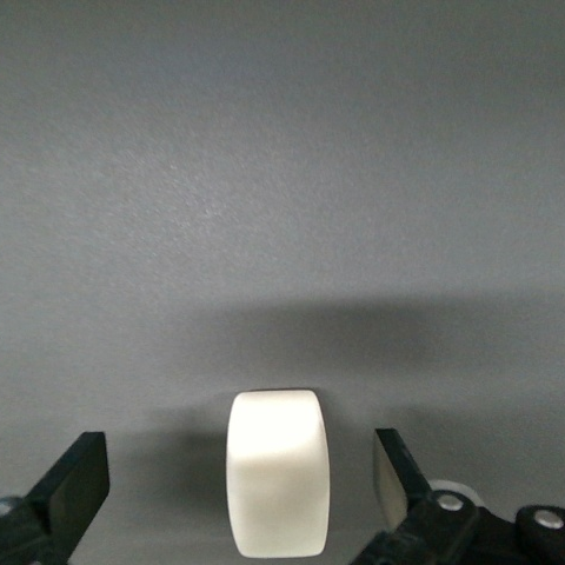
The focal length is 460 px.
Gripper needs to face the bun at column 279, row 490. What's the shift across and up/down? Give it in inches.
right by 0.5 in / down by 0.2 in

